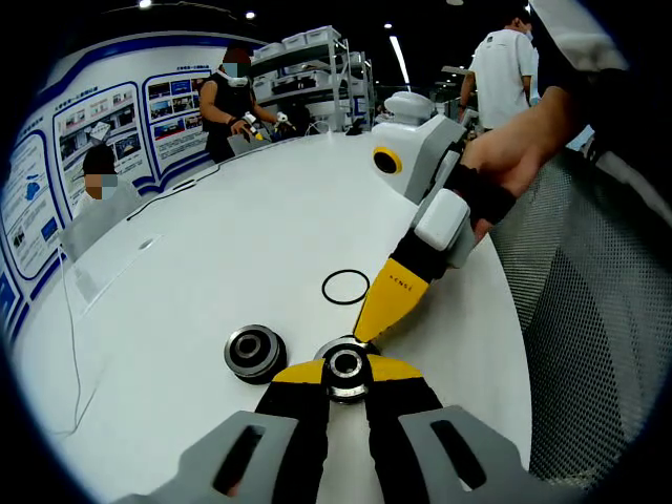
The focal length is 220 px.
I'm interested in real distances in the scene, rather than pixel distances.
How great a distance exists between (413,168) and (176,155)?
2.50 m

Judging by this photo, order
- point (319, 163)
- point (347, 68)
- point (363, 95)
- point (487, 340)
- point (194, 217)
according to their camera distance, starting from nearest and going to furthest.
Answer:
point (487, 340)
point (194, 217)
point (319, 163)
point (347, 68)
point (363, 95)

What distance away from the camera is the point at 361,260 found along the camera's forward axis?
232 mm

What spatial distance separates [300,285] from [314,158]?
618 millimetres

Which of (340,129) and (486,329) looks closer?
(486,329)

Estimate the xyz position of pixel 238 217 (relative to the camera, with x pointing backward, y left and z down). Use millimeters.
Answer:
(-356, 182, -69)

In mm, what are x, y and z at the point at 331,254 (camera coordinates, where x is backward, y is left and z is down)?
(-244, 12, -3)

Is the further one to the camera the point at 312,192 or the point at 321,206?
the point at 312,192

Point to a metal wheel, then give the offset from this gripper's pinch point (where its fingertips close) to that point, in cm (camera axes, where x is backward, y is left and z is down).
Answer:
(347, 362), offset (-0.7, 0.1, 0.5)

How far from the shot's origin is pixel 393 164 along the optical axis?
16.7 centimetres

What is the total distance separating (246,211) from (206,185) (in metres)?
0.42

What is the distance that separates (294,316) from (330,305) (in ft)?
0.10

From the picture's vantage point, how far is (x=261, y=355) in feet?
0.42

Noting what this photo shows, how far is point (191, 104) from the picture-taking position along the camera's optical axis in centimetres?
156.3

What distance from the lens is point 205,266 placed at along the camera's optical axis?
24.9cm

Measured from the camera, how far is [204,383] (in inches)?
4.95

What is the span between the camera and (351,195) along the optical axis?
1.246 feet

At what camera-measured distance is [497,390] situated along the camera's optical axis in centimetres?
10.4
